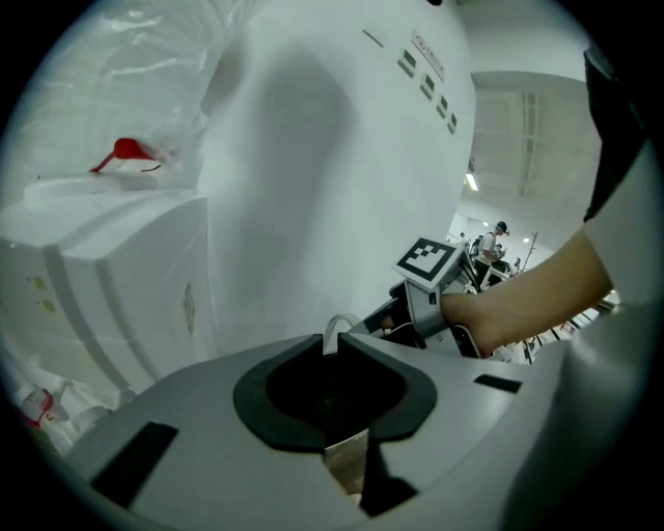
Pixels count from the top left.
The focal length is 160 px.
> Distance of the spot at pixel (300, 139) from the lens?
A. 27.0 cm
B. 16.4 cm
A
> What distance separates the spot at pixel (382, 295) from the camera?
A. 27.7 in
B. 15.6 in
A
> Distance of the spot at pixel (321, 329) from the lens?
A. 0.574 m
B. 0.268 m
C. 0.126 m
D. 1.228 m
A
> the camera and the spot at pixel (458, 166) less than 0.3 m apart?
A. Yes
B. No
B
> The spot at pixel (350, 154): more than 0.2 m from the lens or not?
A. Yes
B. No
A
